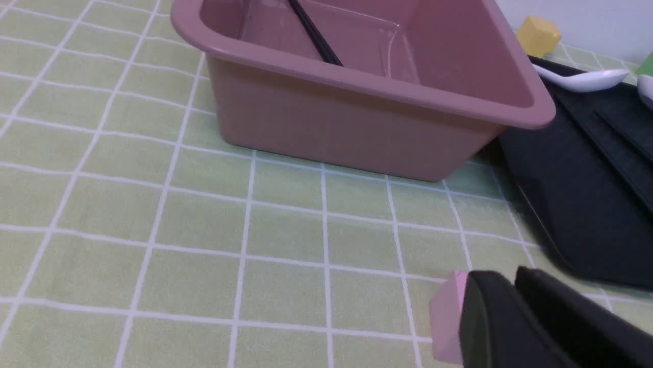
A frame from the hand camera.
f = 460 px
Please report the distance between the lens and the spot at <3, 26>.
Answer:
33.8 cm
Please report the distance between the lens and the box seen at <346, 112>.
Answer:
27.5 cm
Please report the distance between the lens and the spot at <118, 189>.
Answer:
26.6 cm
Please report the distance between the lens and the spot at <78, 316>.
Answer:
21.2 cm
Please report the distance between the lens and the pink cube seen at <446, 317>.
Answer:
24.7 cm
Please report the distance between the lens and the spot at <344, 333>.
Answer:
24.2 cm
